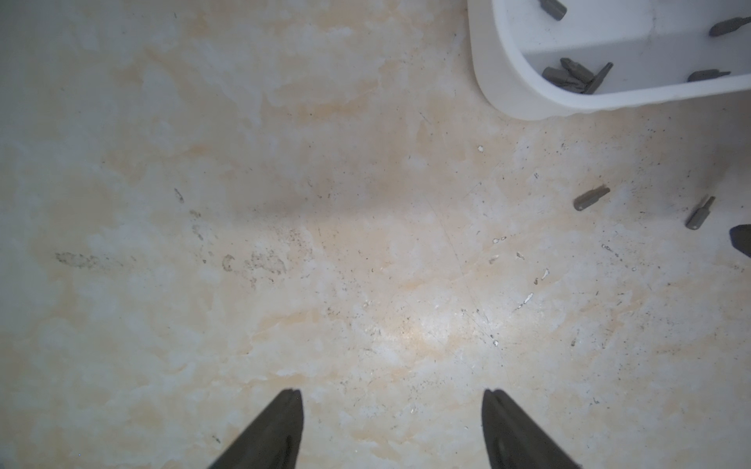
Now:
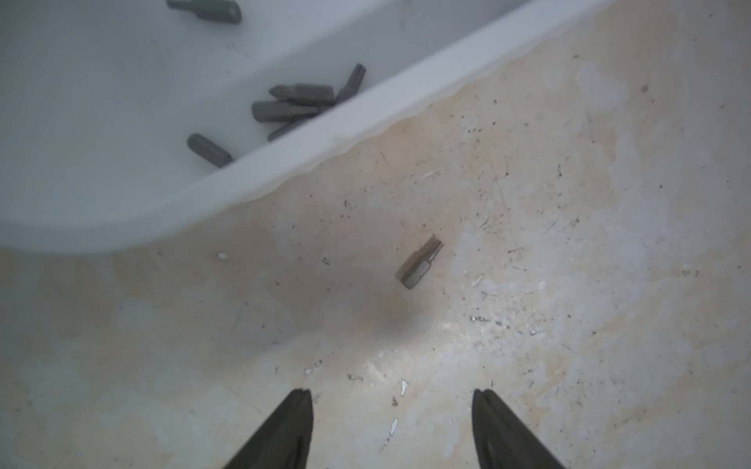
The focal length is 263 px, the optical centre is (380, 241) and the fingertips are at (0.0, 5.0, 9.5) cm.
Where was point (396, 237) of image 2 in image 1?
[581, 177]
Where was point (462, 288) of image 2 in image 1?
[605, 224]
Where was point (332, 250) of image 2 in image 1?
[543, 170]
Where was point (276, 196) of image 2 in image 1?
[527, 124]
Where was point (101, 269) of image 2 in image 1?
[410, 129]
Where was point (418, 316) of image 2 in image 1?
[573, 231]
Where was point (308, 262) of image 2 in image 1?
[526, 172]
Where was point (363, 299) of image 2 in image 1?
[547, 208]
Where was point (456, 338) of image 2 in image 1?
[589, 254]
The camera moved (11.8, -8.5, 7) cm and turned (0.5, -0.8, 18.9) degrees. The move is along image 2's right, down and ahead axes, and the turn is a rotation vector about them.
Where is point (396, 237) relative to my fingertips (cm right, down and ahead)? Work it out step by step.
In image 1: (581, 177)
Lens distortion: small
Without the rotation = (581, 177) rotated by (-0.5, 0.8, -18.9) degrees = (555, 116)
Disparity in x = 555 - 396 = 159 px
Pixels from centre = 555 - 380 = 175 px
Depth = (focal length · move right - pixels from centre · move ahead) / disparity = (263 · 11.8 - 175 · 7) / 159 = (3103.4 - 1225) / 159 = 1878.4 / 159 = 11.8 cm
Right of the camera = (x - centre x) · depth / focal length = (396 - 380) · 11.8 / 263 = 0.7 cm
Down from the camera = (y - centre y) · depth / focal length = (237 - 241) · 11.8 / 263 = -0.2 cm
Offset = (right, down, depth) - fingertips = (0.7, -0.2, 11.8) - (0.0, 5.0, 9.5) = (0.7, -5.2, 2.3) cm
Would the fingertips close on that exact spot? no
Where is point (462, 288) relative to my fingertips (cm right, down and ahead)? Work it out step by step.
In image 1: (605, 224)
Lens distortion: small
Without the rotation = (605, 224) rotated by (-0.5, 0.8, -18.9) degrees = (593, 153)
Disparity in y = 153 - 288 = -135 px
Pixels from centre = 153 - 241 = -88 px
Depth = (focal length · move down - pixels from centre · move ahead) / disparity = (263 · (-8.5) - (-88) · 7) / (-135) = (-2235.5 - (-616)) / (-135) = -1619.5 / (-135) = 12.0 cm
Right of the camera ≈ 3.8 cm
Down from the camera ≈ 2.0 cm
Offset = (right, down, depth) - fingertips = (3.8, 2.0, 12.0) - (0.0, 5.0, 9.5) = (3.8, -3.0, 2.5) cm
Would the fingertips close on that exact spot? no
